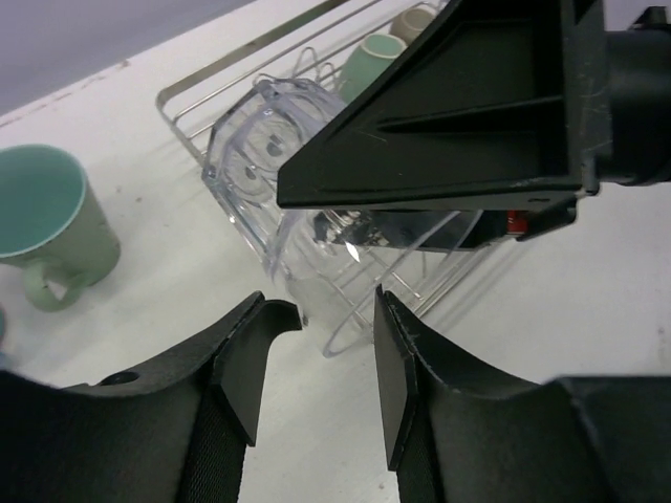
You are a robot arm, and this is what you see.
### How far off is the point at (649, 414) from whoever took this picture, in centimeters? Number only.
3

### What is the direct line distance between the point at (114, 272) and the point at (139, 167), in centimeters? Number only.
13

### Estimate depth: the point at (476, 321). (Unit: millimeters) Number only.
409

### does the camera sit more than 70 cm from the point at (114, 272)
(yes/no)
no

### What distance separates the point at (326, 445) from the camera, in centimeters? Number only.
35

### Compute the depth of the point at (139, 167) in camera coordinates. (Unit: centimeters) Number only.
46

